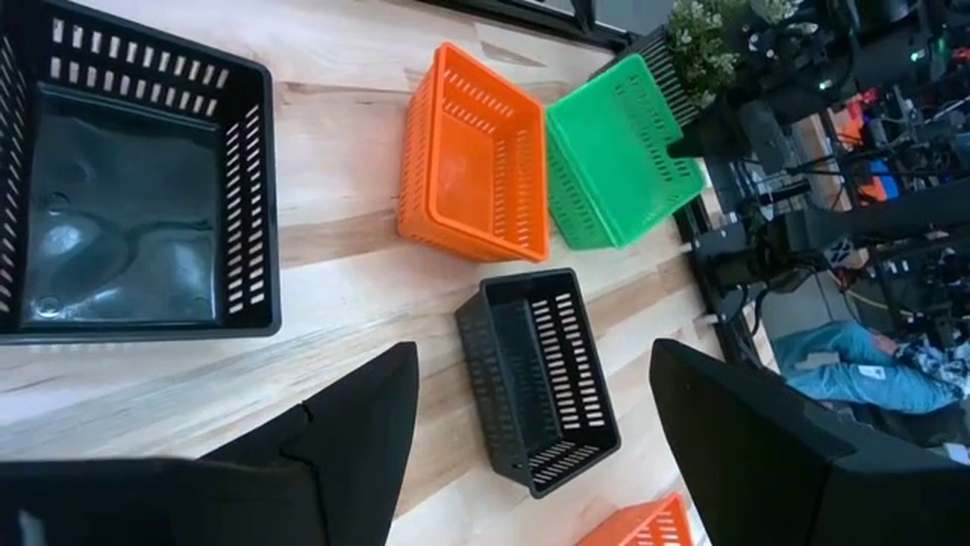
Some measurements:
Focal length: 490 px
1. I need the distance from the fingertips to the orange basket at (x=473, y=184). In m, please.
0.355m
